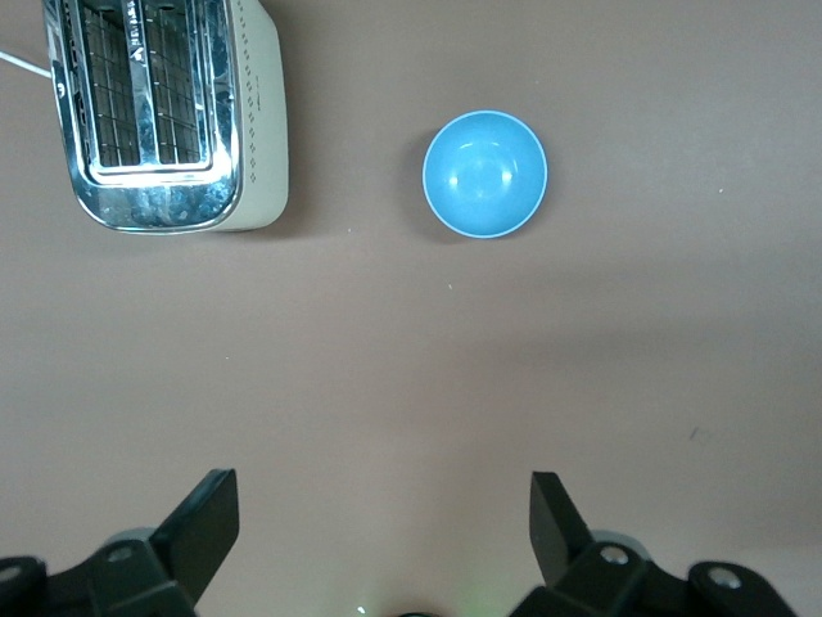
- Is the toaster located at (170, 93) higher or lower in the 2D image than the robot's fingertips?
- In the 2D image, the toaster located at (170, 93) appears higher than the robot's fingertips.
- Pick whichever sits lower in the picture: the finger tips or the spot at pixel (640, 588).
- In the picture, the spot at pixel (640, 588) appears lower than the finger tips.
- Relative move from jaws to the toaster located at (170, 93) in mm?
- I'd say 206 millimeters left, 232 millimeters up and 292 millimeters forward.
